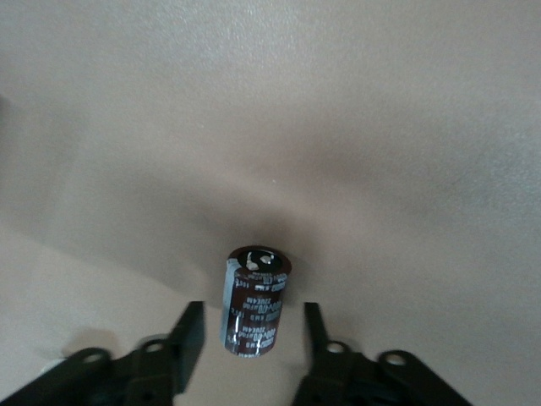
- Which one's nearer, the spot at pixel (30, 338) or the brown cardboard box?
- No brown cardboard box in this image
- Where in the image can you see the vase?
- No vase visible
